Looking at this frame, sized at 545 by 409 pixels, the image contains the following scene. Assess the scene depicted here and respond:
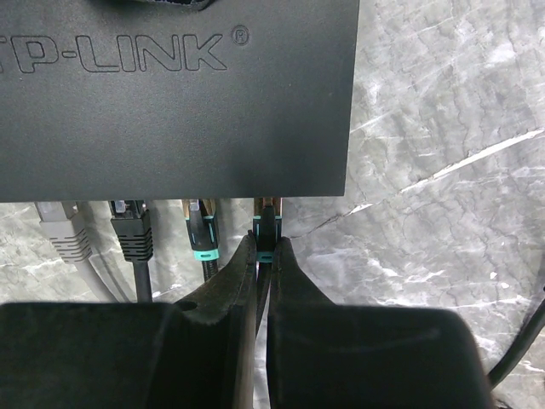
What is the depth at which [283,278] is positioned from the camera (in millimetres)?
94

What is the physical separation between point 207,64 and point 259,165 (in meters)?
0.036

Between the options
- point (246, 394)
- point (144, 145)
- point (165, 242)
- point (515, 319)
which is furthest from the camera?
point (515, 319)

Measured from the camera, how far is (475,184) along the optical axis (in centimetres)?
15.1

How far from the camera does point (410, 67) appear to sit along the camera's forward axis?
12.9 centimetres

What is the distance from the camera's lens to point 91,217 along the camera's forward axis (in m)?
0.153

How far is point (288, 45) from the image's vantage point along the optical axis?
10.0 centimetres

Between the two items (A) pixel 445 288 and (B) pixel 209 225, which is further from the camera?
(A) pixel 445 288

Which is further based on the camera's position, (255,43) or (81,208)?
(81,208)

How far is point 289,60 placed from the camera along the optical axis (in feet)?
0.335

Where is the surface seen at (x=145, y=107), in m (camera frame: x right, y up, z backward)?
(-0.043, 0.030, -0.107)

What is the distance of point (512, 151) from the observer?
145mm

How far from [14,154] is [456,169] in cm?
17.3

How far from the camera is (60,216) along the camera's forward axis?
0.142m

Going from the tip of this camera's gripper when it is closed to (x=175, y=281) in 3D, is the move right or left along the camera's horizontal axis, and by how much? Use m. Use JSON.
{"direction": "left", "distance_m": 0.047}

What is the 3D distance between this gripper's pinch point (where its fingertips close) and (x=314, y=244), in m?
0.026

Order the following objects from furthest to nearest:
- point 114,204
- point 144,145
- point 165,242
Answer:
point 165,242 → point 114,204 → point 144,145

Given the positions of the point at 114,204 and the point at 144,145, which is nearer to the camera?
the point at 144,145

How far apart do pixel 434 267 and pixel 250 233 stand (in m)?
0.097

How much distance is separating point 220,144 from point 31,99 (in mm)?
61

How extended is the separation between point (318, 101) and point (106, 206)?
0.348 ft

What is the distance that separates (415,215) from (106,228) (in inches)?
5.70

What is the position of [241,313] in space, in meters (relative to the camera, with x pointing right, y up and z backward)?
(-0.007, -0.022, -0.067)

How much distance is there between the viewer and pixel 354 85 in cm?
13.2

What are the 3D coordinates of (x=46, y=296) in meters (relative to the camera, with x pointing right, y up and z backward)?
(-0.120, -0.049, -0.171)

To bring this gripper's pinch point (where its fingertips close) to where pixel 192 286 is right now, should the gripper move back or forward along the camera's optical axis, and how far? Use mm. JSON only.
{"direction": "forward", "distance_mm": 22}

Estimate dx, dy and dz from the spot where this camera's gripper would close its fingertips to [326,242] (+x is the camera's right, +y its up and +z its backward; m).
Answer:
(0.028, -0.001, -0.013)
